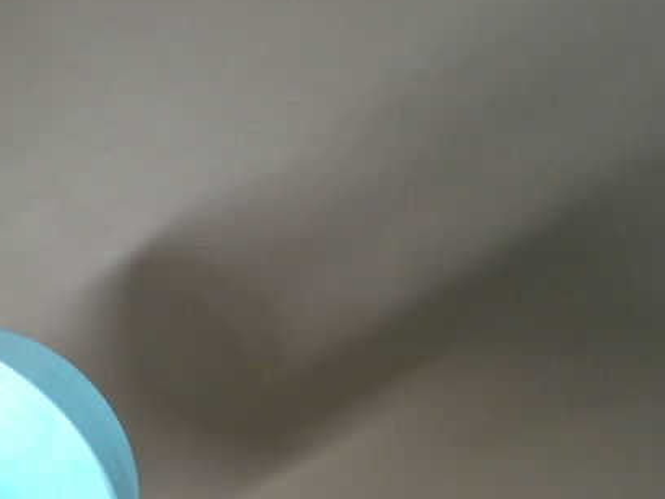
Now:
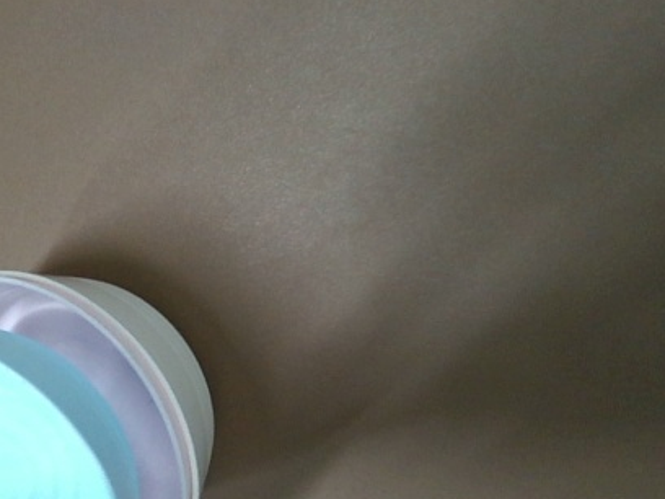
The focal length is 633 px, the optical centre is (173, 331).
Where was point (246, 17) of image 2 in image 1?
[74, 298]
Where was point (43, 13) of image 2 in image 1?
out of view
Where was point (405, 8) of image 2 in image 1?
[161, 330]
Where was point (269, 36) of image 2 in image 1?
[85, 314]
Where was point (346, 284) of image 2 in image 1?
hidden
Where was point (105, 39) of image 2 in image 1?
out of view
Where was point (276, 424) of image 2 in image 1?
out of view
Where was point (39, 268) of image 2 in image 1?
out of view
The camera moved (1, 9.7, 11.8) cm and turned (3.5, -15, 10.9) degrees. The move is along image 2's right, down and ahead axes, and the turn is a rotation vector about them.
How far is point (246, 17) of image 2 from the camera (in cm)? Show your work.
Same point in image 1: (74, 298)
Lens distortion: small
With the camera's turn undone = (74, 298) rotated by (-3.5, 15, -10.9) degrees = (239, 340)
Disparity in y = 340 - 17 = 323 px
Pixels from centre = 340 - 331 = 9 px
Depth = (focal length · move down - pixels from centre · move ahead) / disparity = (633 · 9.7 - 9 · 11.8) / 323 = (6140.1 - 106.2) / 323 = 6033.9 / 323 = 18.7 cm
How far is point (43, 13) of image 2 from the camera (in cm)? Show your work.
Same point in image 1: out of view, so can't triangulate
Depth by eye ≈ 21.2 cm
